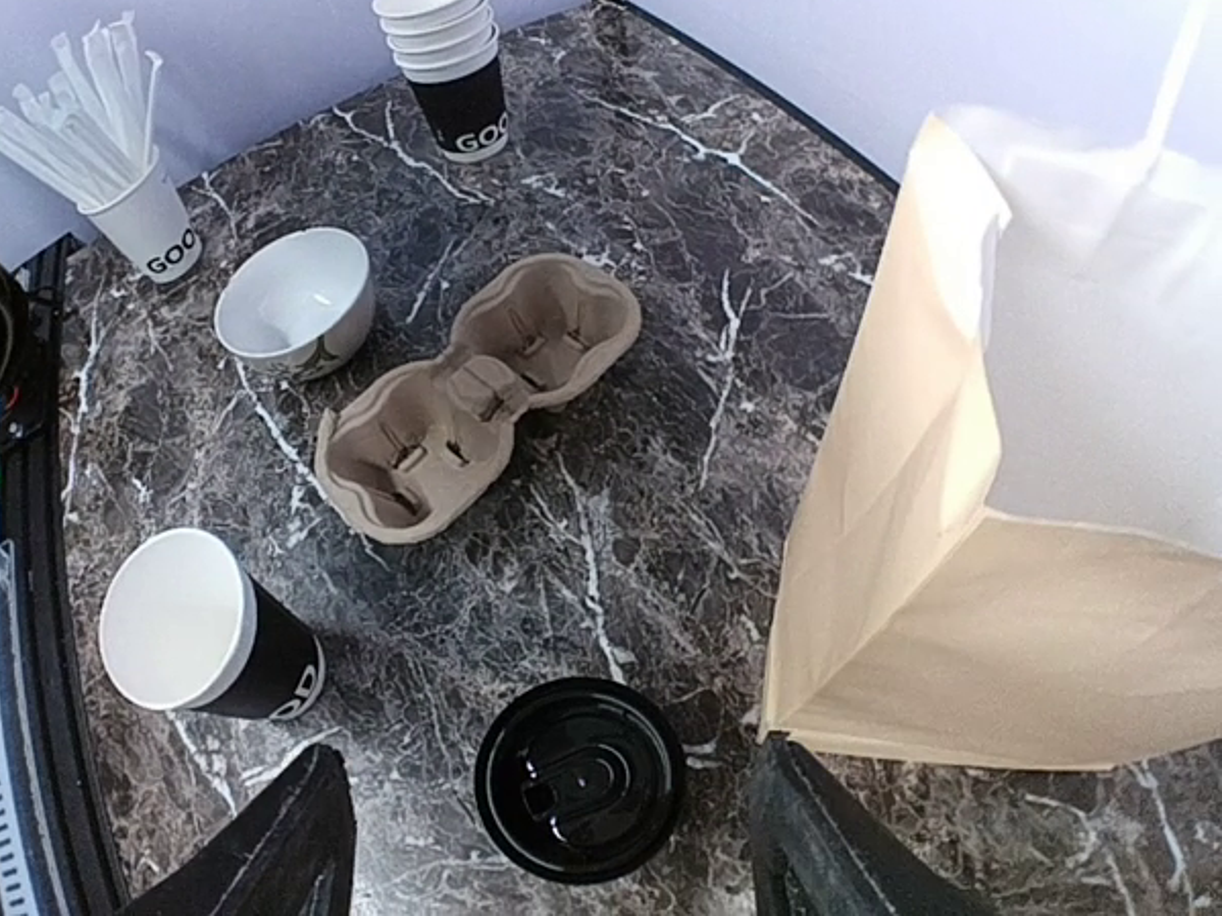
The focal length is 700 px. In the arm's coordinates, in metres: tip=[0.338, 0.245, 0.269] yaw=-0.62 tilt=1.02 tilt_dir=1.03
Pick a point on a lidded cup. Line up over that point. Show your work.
Lidded cup: pixel (580, 778)
Spot straight below the gripper: (612, 810)
Offset right in the image ≈ -0.013 m
Offset up in the image ≈ 0.015 m
Image right, in the arm's axes = (cos(yaw), sin(yaw)) = (cos(-0.62), sin(-0.62)) = (0.814, -0.581)
Image up, in the arm's axes = (-sin(yaw), cos(yaw)) = (0.581, 0.814)
Move = offset right × image right + offset up × image up = -0.013 × (0.814, -0.581) + 0.015 × (0.581, 0.814) = (-0.002, 0.020) m
Target = tip + move = (0.338, 0.245) + (-0.002, 0.020) = (0.336, 0.265) m
Distance to move = √((-0.002)² + 0.020²) = 0.02010 m
Lined up before moving (within 0.02 m)? 0.02010 ≥ 0.02, so no
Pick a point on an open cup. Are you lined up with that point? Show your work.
Open cup: pixel (202, 631)
Spot straight below the gripper: (612, 810)
Offset right in the image ≈ -0.174 m
Offset up in the image ≈ 0.066 m
Image right, in the arm's axes = (cos(yaw), sin(yaw)) = (cos(-0.62), sin(-0.62)) = (0.814, -0.581)
Image up, in the arm's axes = (-sin(yaw), cos(yaw)) = (0.581, 0.814)
Move = offset right × image right + offset up × image up = -0.174 × (0.814, -0.581) + 0.066 × (0.581, 0.814) = (-0.103, 0.155) m
Target = tip + move = (0.338, 0.245) + (-0.103, 0.155) = (0.235, 0.400) m
Distance to move = √((-0.103)² + 0.155²) = 0.186 m
Lined up (within 0.02 m)? 0.186 ≥ 0.02, so no
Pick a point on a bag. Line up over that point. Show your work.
Bag: pixel (978, 611)
Spot straight below the gripper: (612, 810)
Offset right in the image ≈ 0.083 m
Offset up in the image ≈ 0.027 m
Image right, in the arm's axes = (cos(yaw), sin(yaw)) = (cos(-0.62), sin(-0.62)) = (0.814, -0.581)
Image up, in the arm's axes = (-sin(yaw), cos(yaw)) = (0.581, 0.814)
Move = offset right × image right + offset up × image up = 0.083 × (0.814, -0.581) + 0.027 × (0.581, 0.814) = (0.083, -0.026) m
Target = tip + move = (0.338, 0.245) + (0.083, -0.026) = (0.421, 0.219) m
Distance to move = √(0.083² + (-0.026)²) = 0.087 m
Lined up before moving (within 0.02 m)? 0.087 ≥ 0.02, so no
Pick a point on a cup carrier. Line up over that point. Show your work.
Cup carrier: pixel (478, 396)
Spot straight below the gripper: (612, 810)
Offset right in the image ≈ -0.068 m
Offset up in the image ≈ 0.221 m
Image right, in the arm's axes = (cos(yaw), sin(yaw)) = (cos(-0.62), sin(-0.62)) = (0.814, -0.581)
Image up, in the arm's axes = (-sin(yaw), cos(yaw)) = (0.581, 0.814)
Move = offset right × image right + offset up × image up = -0.068 × (0.814, -0.581) + 0.221 × (0.581, 0.814) = (0.073, 0.219) m
Target = tip + move = (0.338, 0.245) + (0.073, 0.219) = (0.411, 0.464) m
Distance to move = √(0.073² + 0.219²) = 0.231 m
Lined up before moving (within 0.02 m)? 0.231 ≥ 0.02, so no
